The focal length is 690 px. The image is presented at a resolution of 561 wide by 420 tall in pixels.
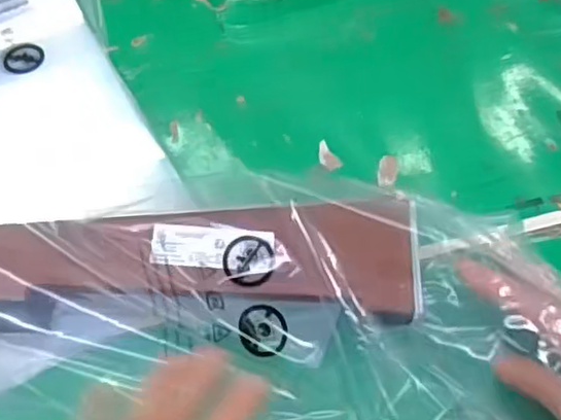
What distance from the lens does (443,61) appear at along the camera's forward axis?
59.1cm

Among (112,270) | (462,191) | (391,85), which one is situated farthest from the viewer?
(391,85)

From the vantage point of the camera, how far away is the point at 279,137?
0.545 meters

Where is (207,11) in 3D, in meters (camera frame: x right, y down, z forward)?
(-0.064, -0.173, 0.606)

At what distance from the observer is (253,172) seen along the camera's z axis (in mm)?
528

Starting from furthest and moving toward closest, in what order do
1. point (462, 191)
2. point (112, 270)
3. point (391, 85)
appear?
point (391, 85)
point (462, 191)
point (112, 270)

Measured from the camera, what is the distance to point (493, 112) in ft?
1.848

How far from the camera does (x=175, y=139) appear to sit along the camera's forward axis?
21.44 inches

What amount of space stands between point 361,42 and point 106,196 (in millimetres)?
254

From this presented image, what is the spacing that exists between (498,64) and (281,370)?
0.316 metres

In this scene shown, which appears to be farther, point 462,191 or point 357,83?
point 357,83

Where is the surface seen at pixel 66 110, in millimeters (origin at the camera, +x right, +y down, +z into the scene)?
(-171, -80, 547)

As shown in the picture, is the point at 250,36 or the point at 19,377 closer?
the point at 19,377

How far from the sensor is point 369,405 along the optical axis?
0.432m

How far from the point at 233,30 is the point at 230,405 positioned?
0.348 meters

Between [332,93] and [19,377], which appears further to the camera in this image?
[332,93]

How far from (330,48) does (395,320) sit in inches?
10.30

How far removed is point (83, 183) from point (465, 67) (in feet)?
1.076

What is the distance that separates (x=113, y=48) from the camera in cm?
58.6

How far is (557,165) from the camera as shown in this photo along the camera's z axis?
535 mm

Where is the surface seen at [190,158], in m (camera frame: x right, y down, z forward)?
(-0.070, -0.040, 0.533)

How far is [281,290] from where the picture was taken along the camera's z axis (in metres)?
0.441

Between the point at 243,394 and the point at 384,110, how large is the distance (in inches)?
11.42
